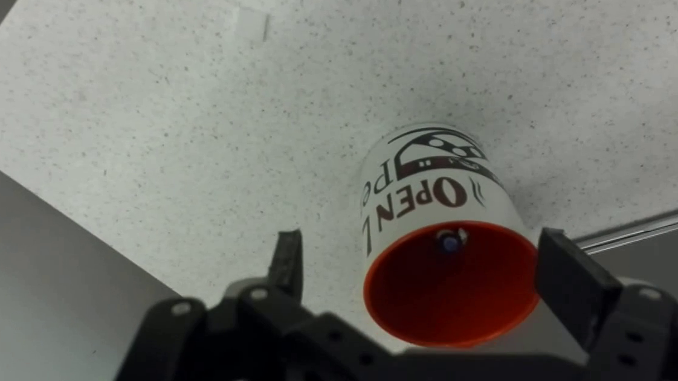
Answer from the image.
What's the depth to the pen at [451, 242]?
265 mm
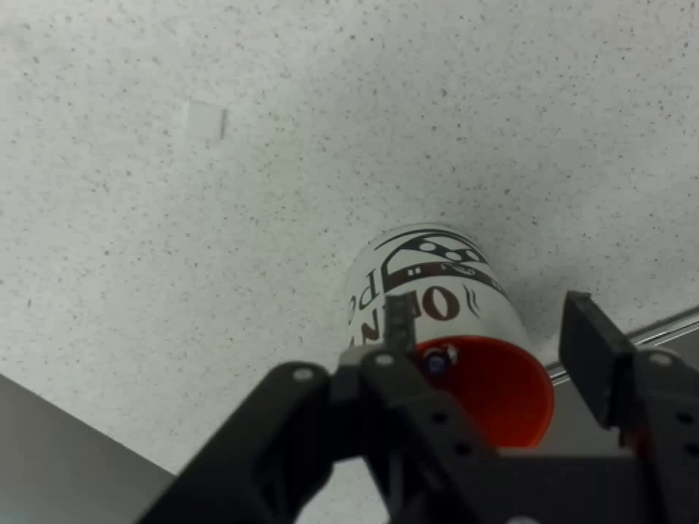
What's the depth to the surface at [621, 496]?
83 mm
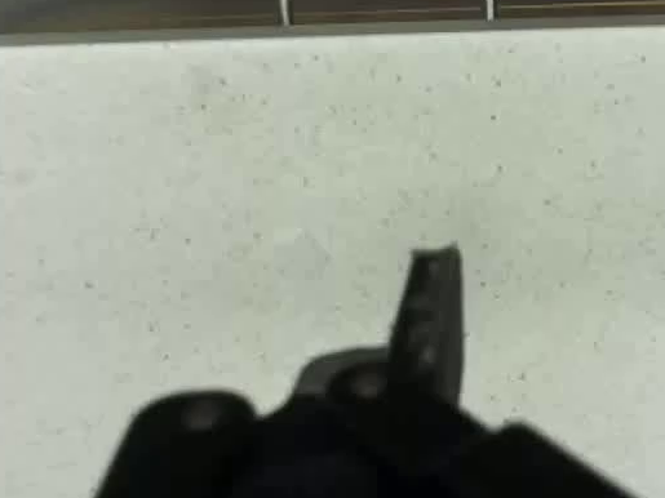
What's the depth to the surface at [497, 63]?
365 mm
